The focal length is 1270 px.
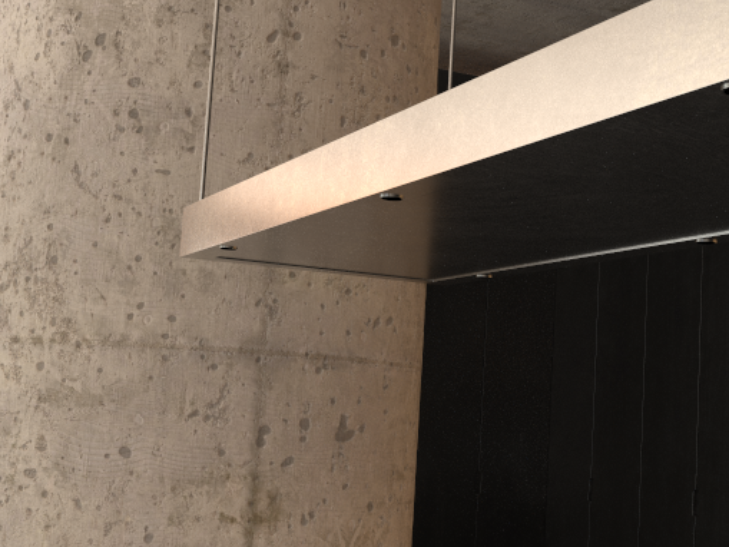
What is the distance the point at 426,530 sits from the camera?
5.57 meters

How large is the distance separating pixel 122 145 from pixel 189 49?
0.79ft

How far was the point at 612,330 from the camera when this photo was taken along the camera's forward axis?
215 inches

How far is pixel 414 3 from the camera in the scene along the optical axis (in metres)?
2.97

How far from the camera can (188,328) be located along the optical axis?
2619mm

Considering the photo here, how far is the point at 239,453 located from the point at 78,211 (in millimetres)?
598

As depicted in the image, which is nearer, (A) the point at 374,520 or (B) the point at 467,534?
(A) the point at 374,520

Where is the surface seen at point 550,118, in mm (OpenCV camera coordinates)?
(174, -146, 1180)

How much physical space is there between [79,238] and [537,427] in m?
3.53

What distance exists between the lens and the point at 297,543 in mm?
2650

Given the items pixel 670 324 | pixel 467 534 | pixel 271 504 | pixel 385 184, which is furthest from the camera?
pixel 467 534

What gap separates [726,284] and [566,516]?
57.1 inches

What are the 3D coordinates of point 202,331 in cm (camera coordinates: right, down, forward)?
(-32, 12, 262)

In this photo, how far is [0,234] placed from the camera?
2801 millimetres

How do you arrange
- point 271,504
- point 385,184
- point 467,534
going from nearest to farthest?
point 385,184 → point 271,504 → point 467,534

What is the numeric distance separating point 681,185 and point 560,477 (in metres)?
4.50

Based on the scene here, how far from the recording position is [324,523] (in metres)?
2.69

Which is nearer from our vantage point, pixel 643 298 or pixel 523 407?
pixel 643 298

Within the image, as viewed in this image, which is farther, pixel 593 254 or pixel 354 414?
pixel 354 414

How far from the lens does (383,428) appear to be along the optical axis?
2.83 metres

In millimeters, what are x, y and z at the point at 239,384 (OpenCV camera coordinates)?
(-250, 225, 2625)

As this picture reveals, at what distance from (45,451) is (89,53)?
823mm

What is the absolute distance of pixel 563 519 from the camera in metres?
5.67
